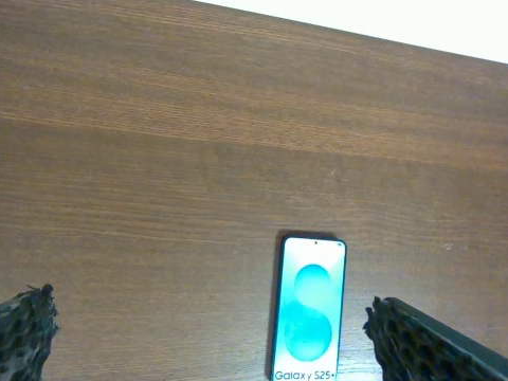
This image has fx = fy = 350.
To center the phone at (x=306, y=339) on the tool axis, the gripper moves 93 millimetres right and 228 millimetres down.
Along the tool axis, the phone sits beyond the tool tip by 186 millimetres.
